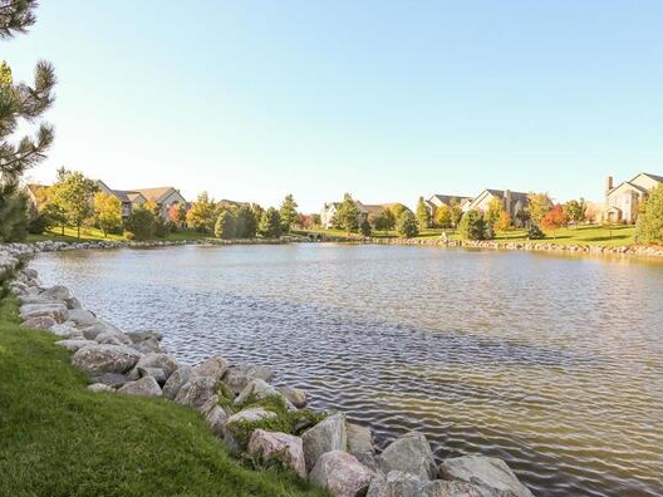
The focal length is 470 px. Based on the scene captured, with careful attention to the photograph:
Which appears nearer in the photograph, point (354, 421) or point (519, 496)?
point (519, 496)

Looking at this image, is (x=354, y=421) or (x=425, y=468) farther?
(x=354, y=421)

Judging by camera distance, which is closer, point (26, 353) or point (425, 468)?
point (425, 468)

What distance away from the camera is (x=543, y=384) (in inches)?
524

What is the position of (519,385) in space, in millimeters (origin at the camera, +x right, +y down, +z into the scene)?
(5219, 3828, 13147)

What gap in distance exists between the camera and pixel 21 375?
8828mm

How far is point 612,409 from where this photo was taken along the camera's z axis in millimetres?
11595

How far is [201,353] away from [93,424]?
30.5 ft

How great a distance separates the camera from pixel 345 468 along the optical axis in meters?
6.87

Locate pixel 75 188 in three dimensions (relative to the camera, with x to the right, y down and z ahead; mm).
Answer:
(-43374, -10109, 79018)

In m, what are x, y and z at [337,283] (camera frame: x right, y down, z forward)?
(0.42, 2.66, 36.10)

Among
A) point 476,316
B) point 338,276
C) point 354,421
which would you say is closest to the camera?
point 354,421

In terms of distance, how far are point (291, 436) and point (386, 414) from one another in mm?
3956

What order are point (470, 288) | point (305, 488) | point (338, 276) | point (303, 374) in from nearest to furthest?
1. point (305, 488)
2. point (303, 374)
3. point (470, 288)
4. point (338, 276)

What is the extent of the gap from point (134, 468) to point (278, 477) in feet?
6.38

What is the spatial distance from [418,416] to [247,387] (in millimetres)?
4077

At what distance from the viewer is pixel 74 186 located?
7895 centimetres

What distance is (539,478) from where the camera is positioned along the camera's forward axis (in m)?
8.51

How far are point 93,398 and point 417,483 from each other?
571cm

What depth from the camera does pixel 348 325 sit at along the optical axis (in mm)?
20865

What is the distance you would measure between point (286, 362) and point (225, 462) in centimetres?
885

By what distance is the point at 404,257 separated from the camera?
64.1 m

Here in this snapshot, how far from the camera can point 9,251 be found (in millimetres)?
45737
